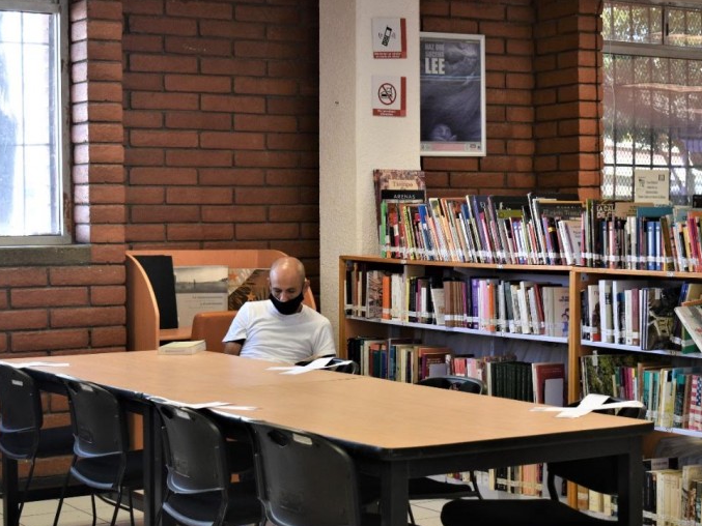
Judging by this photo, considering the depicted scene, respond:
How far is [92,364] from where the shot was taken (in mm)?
5711

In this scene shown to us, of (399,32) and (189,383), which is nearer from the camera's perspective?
(189,383)

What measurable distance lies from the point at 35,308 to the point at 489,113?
3211 millimetres

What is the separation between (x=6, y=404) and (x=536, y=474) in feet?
8.33

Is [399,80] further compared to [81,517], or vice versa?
[399,80]

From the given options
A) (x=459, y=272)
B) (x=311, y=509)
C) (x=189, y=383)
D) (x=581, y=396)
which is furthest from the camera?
(x=459, y=272)

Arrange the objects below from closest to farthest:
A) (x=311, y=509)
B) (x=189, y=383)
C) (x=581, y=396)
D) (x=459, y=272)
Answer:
(x=311, y=509), (x=189, y=383), (x=581, y=396), (x=459, y=272)

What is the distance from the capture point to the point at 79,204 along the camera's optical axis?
7019mm

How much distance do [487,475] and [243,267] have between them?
1.98 metres

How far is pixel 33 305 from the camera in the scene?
678 centimetres

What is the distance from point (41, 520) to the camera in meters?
6.26

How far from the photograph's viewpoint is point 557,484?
6216 mm

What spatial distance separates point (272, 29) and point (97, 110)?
4.33ft

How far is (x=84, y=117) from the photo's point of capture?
22.7 ft

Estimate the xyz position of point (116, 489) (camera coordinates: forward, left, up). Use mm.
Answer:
(4835, 880, -851)

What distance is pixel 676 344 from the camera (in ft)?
18.1

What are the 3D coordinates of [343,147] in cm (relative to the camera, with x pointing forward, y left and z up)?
(745, 4, 67)

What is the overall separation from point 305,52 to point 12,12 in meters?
1.76

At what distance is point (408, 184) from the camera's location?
7411 millimetres

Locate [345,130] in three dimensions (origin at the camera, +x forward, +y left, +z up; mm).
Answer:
(7427, 30, 761)

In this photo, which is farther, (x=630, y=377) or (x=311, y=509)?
(x=630, y=377)

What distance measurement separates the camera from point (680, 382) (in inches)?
217

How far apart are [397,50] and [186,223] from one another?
158 cm
